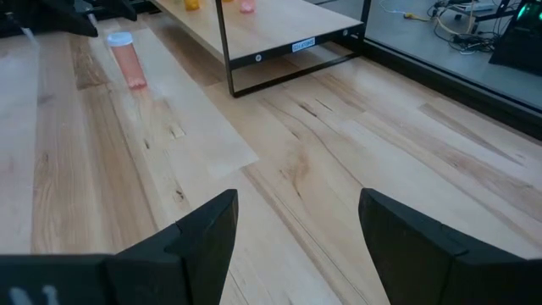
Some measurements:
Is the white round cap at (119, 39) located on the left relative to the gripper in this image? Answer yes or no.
yes

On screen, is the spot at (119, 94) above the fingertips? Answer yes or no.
yes

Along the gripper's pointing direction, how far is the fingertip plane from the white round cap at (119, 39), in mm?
235

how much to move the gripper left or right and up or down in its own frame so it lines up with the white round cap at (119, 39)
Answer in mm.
left 183 / up 68

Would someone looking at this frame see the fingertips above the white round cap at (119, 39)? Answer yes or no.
no

